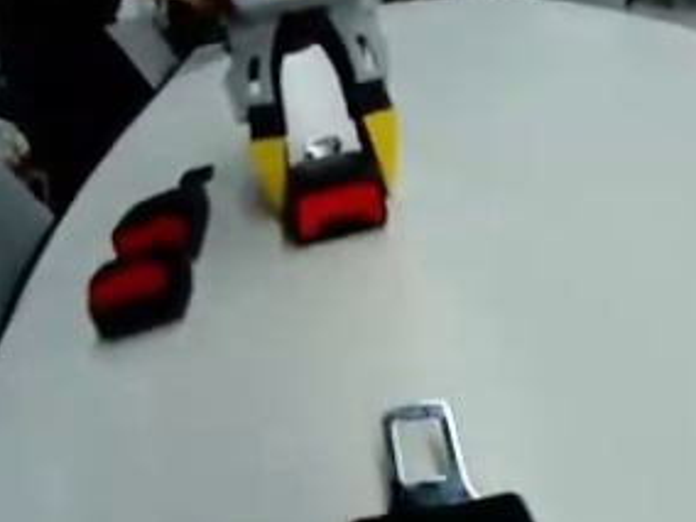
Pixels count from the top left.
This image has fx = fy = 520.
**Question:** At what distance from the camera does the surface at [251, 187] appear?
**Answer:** around 36.1 centimeters

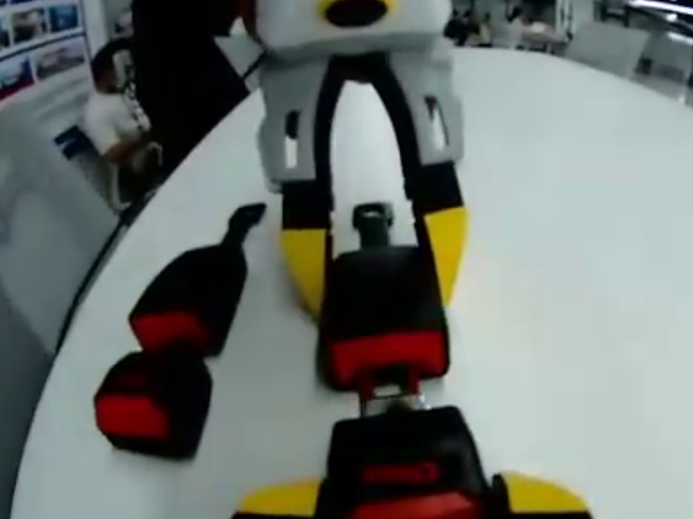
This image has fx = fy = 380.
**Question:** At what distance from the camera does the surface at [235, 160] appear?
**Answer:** around 41.7 centimeters

